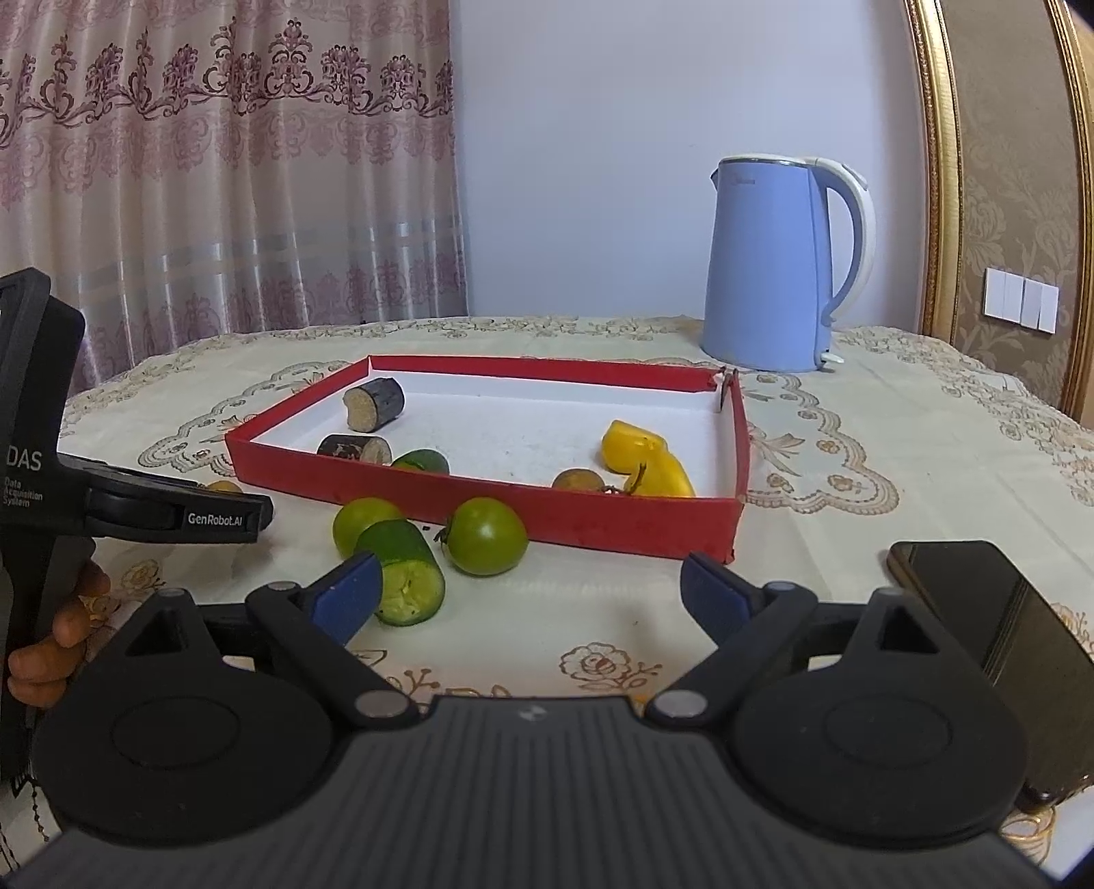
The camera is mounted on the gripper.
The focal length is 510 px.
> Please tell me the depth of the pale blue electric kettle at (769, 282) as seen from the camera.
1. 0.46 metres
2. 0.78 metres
1. 0.46 metres
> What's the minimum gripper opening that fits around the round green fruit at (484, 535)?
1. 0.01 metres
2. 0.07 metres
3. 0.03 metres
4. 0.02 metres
3. 0.03 metres
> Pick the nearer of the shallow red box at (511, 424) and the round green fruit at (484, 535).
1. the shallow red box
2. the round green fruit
2. the round green fruit
